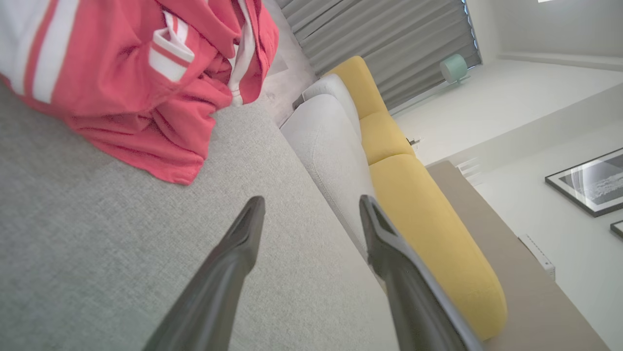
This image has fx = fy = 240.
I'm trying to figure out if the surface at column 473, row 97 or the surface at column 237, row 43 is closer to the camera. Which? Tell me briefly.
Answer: The surface at column 237, row 43, I think.
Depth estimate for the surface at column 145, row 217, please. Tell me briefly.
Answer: About 0.15 m.
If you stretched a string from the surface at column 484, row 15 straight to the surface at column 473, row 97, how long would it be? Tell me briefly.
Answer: Looks like 1.36 m.
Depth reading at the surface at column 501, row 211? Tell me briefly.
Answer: Somewhere near 1.57 m.
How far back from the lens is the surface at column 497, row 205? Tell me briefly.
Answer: 1.62 m from the camera.
